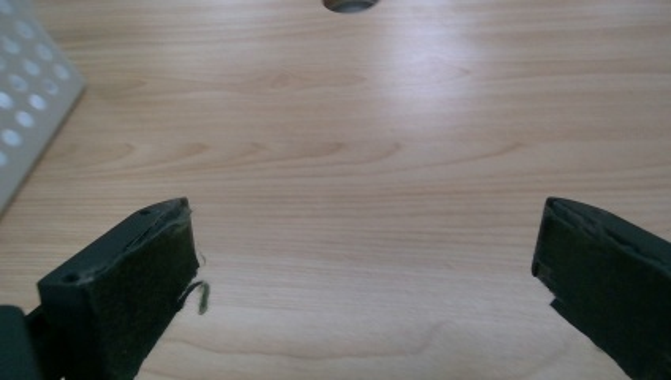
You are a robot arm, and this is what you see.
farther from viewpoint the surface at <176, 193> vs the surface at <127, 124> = surface at <127, 124>
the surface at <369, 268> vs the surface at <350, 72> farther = surface at <350, 72>
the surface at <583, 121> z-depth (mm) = 189
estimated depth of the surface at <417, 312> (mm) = 145
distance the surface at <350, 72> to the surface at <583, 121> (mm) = 141
